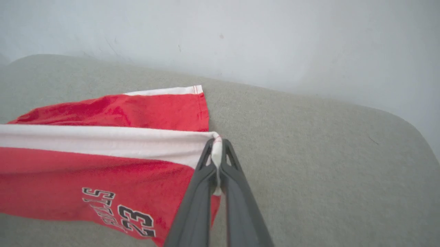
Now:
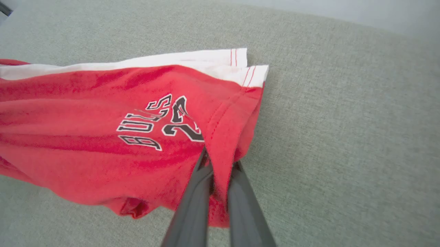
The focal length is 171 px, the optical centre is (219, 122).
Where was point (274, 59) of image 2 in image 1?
[216, 102]
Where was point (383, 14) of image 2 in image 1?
[278, 83]
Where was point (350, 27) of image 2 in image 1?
[256, 87]
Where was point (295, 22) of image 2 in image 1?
[227, 84]
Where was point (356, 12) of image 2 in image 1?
[264, 82]
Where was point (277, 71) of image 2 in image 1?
[218, 106]
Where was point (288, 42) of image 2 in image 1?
[224, 94]
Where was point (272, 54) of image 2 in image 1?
[215, 99]
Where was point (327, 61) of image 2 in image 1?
[245, 103]
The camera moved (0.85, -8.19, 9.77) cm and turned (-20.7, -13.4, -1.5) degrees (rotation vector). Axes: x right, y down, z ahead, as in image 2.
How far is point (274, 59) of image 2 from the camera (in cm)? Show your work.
Same point in image 1: (216, 102)
Lens distortion: small
Corrected for the turn = (216, 102) rotated by (20.7, 13.4, 1.5) degrees = (261, 32)
Disparity in y = 32 − 59 = -27 px
Pixels from centre = 32 − 122 = -90 px
Depth = (focal length × move down − pixels from centre × move ahead) ÷ disparity = (171 × (-8.19) − (-90) × 9.77) ÷ (-27) = (-1400.49 − (-879.3)) ÷ (-27) = -521.19 ÷ (-27) = 19.3 cm
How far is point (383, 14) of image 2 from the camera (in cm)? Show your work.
Same point in image 1: (278, 83)
Lens distortion: too large to triangulate
Depth by eye ≈ 24.8 cm
